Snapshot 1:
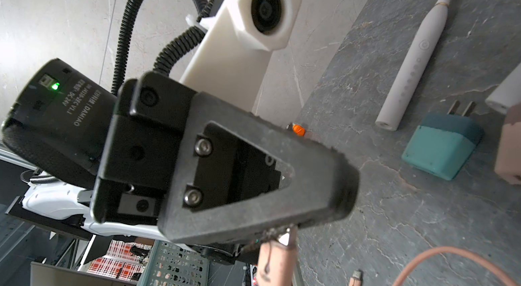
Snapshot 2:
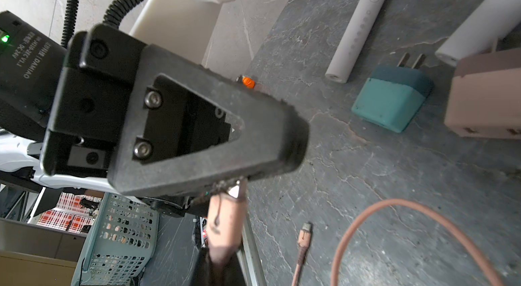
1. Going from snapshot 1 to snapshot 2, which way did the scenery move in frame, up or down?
Up.
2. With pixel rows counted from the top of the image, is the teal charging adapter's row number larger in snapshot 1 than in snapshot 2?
Yes.
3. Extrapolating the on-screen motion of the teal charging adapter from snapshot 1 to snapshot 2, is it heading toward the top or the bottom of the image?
The top.
